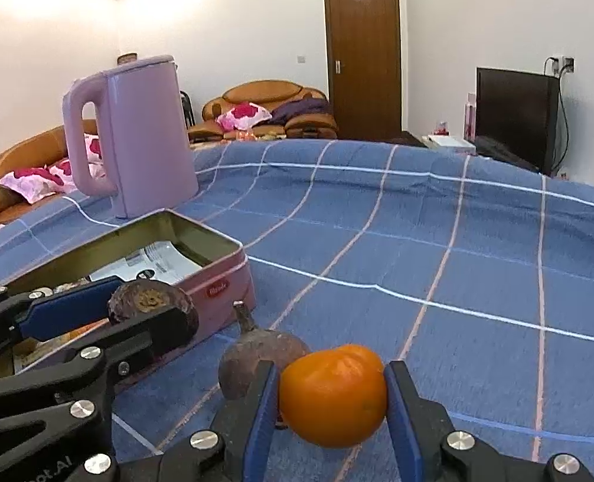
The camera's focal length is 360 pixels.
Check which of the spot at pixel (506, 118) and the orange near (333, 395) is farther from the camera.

The spot at pixel (506, 118), it's more distant.

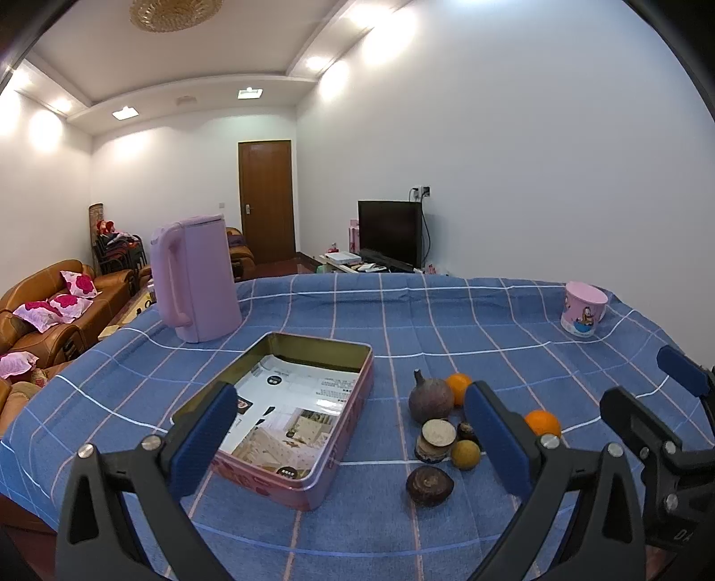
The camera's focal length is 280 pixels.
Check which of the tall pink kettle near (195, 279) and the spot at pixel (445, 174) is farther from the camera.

The spot at pixel (445, 174), it's more distant.

